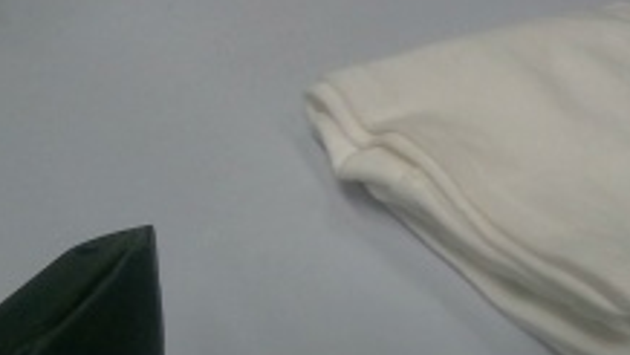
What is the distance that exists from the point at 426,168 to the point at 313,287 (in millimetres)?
47

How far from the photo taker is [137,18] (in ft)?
0.956

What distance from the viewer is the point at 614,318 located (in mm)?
137

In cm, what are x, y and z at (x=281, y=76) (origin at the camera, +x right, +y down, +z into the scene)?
(-1.3, -4.1, 26.0)

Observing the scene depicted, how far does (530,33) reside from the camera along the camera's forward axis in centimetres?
23.9

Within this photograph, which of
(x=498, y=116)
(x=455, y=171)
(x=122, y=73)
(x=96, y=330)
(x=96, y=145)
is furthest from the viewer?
(x=122, y=73)

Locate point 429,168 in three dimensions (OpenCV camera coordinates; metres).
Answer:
(0.033, -0.002, 0.181)

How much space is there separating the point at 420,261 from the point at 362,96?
0.206 feet

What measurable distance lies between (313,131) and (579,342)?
0.120m

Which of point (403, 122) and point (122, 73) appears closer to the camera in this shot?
point (403, 122)

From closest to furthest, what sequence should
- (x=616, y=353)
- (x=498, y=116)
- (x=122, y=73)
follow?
1. (x=616, y=353)
2. (x=498, y=116)
3. (x=122, y=73)

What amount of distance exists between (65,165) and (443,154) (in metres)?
0.124

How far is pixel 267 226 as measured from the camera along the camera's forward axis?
19.5 cm

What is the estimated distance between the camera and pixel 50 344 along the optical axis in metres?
0.064

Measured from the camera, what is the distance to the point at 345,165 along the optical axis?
19.4 cm

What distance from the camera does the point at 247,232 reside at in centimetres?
19.3

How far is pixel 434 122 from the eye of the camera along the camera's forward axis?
0.201 m

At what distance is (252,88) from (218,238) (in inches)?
3.24

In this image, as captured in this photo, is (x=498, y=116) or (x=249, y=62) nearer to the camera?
(x=498, y=116)

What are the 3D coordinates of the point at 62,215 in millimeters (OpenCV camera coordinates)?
(-77, 12, 198)

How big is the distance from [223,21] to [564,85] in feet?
0.507

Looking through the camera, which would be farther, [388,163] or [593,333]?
[388,163]

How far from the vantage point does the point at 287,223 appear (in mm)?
196
